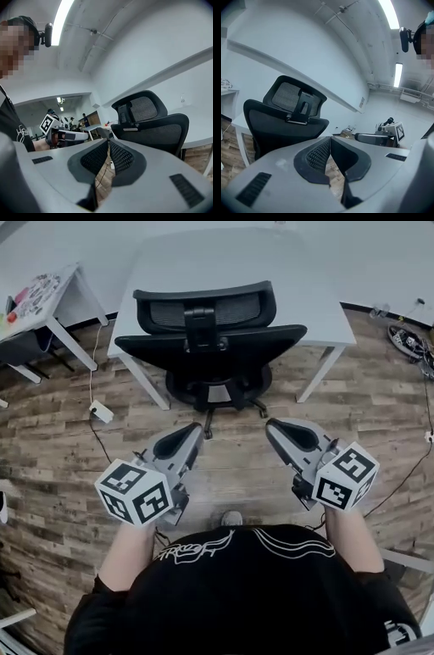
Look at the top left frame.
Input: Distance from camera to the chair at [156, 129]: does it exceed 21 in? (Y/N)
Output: N
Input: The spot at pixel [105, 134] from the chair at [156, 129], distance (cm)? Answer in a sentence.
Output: The direct distance between the spot at pixel [105, 134] and the chair at [156, 129] works out to 153.9 cm.
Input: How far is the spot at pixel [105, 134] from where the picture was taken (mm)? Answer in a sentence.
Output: From where the picture was taken, the spot at pixel [105, 134] is about 1605 mm away.
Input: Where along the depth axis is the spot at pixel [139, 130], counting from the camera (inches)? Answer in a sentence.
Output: The spot at pixel [139, 130] lies at roughly 11.3 in from the camera.
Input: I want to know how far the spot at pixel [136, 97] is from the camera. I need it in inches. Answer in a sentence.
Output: From the viewpoint of this photo, the spot at pixel [136, 97] is 10.7 in away.
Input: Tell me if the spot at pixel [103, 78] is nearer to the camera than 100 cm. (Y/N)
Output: N
